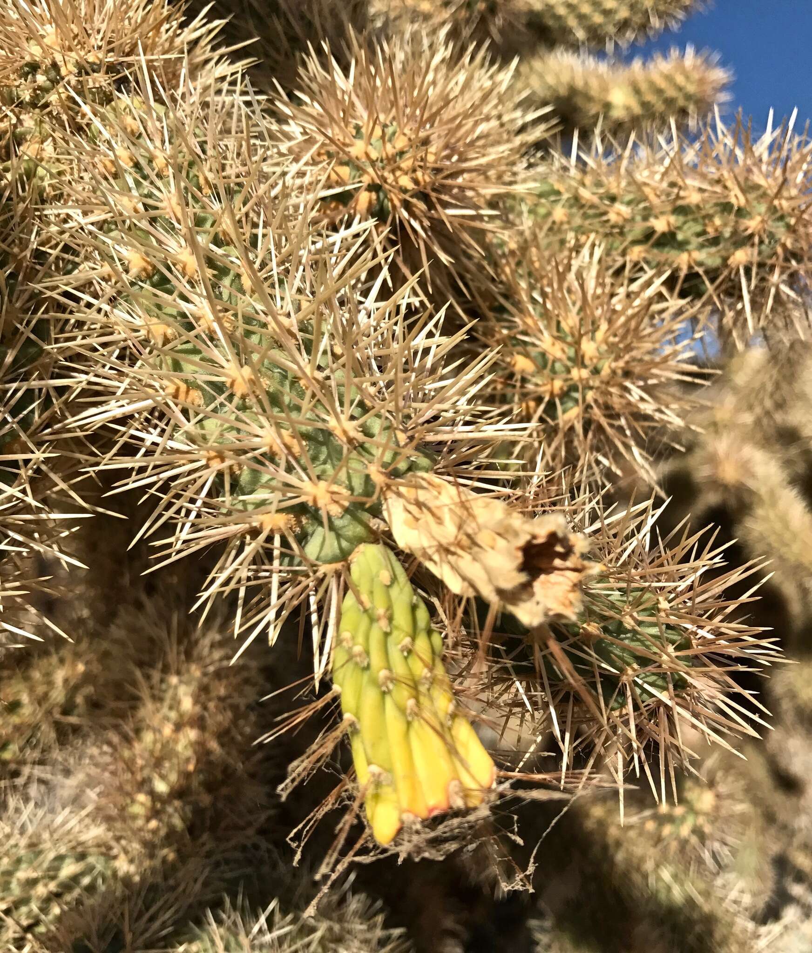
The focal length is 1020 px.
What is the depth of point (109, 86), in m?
0.191
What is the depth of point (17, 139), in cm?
19.6
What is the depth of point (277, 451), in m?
0.146
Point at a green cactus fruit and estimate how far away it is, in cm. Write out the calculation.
Location: (401, 701)
Opposite edges: (364, 547), (430, 816)
Apparent span = sqrt((430 - 364)**2 + (816 - 547)**2) = 277 px
Real span ~ 3.6 cm
Depth = focal length * real span / apparent span = 1020 * 3.6 / 277 = 13.3 cm
